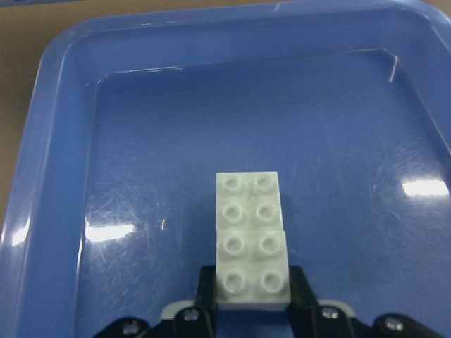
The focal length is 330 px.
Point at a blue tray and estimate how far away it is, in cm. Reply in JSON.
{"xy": [57, 176], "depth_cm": 17.1}
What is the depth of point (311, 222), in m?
0.18
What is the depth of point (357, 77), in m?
0.23
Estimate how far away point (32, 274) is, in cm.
14.1
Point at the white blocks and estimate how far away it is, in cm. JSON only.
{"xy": [251, 239], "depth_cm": 15.0}
